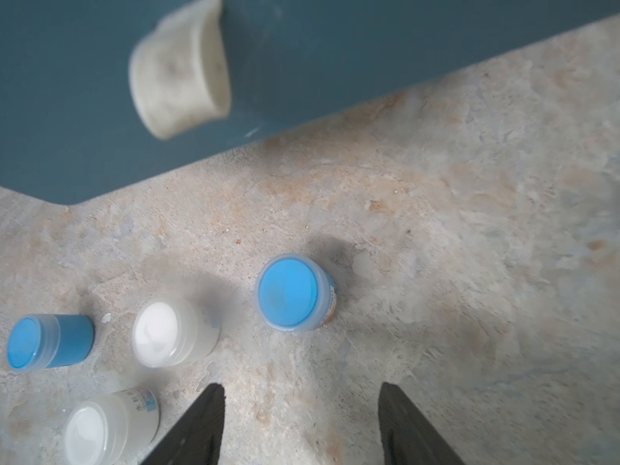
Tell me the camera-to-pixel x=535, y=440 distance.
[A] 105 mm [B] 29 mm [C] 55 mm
A
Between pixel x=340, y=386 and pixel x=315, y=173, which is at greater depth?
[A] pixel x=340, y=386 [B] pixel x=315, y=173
B
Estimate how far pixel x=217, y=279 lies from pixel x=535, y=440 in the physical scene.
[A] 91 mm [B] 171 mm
B
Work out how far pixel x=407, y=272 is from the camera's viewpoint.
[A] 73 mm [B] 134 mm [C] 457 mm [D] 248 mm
B
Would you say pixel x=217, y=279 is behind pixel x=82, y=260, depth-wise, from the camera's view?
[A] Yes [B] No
B
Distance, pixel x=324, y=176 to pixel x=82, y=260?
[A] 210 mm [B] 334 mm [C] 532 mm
A
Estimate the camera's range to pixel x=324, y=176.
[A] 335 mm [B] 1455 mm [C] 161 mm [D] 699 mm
C
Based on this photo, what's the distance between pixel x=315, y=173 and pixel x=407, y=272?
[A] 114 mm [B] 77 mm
B
